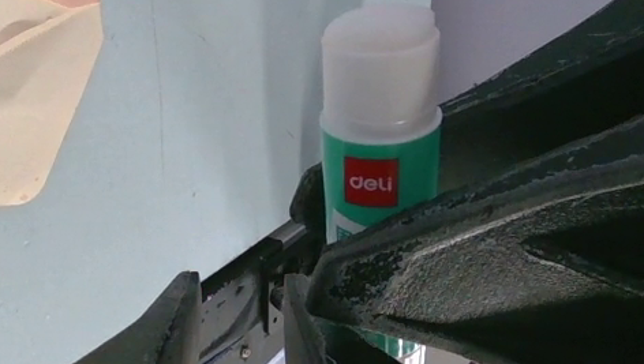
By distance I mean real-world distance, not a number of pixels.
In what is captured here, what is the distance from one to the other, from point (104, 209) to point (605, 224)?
27.9 cm

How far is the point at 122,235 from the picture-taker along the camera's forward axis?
0.337 meters

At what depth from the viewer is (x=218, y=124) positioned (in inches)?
15.58

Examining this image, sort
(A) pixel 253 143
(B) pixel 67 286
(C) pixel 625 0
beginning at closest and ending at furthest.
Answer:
(C) pixel 625 0
(B) pixel 67 286
(A) pixel 253 143

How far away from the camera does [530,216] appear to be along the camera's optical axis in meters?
0.094

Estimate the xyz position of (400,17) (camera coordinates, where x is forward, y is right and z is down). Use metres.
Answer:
(0.095, 0.012, -0.026)

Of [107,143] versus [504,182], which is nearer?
[504,182]

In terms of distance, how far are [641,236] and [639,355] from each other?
0.023 metres

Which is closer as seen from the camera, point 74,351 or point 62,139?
point 62,139

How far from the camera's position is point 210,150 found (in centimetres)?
39.6

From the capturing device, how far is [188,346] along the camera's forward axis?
108 millimetres

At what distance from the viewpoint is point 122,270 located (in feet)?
1.129

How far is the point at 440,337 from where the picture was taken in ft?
0.340

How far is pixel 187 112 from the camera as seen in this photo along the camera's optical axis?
36.4 cm

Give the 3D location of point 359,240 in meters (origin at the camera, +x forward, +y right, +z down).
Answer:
(0.097, 0.006, 0.010)

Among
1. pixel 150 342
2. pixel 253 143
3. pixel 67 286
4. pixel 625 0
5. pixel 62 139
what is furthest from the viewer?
pixel 253 143

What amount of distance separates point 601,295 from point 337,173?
0.048m

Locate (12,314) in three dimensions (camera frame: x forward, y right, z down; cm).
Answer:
(28.0, -15.8, 6.8)

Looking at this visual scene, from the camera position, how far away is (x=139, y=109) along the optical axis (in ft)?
1.077

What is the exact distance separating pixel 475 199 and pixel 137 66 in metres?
0.265

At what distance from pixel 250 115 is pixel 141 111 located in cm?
11.0

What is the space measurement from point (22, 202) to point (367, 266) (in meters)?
0.225
